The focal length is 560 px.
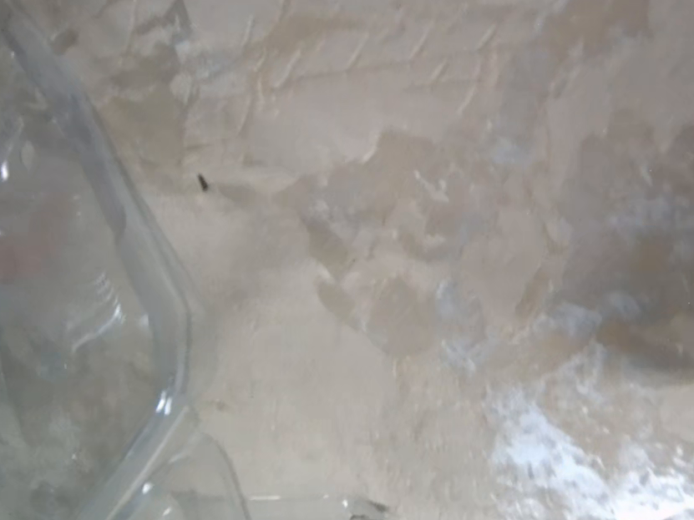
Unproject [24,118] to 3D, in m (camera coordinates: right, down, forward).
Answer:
(-0.090, -0.039, 0.204)

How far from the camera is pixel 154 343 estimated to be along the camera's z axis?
0.623 ft

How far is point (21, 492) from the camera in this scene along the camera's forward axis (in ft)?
0.789

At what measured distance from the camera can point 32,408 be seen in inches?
8.99

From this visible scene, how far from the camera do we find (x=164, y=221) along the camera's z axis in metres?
0.180

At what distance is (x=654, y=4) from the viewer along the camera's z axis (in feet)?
0.325

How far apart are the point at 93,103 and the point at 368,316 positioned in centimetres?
9.9

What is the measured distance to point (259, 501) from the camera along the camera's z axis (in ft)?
0.584

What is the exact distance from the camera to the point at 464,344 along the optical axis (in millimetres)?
132

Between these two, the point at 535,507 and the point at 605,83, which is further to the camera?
the point at 535,507

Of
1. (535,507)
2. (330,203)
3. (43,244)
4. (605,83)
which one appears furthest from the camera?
(43,244)

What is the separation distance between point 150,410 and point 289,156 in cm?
9.2

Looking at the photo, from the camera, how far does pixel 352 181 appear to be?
0.143 metres

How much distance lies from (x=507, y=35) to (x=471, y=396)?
0.252 feet

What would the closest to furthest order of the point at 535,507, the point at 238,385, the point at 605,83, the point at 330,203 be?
the point at 605,83 < the point at 535,507 < the point at 330,203 < the point at 238,385

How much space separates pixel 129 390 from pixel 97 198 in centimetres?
5.5

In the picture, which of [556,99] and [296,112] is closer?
[556,99]

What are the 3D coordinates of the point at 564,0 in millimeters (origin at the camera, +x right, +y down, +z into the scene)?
(44, -49, 109)

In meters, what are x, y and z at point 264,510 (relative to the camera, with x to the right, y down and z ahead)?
(-0.022, 0.070, 0.179)

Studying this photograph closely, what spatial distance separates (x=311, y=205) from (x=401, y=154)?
28mm

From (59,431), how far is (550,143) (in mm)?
189

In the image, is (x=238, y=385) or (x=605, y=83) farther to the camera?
(x=238, y=385)

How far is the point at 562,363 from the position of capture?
0.119 m
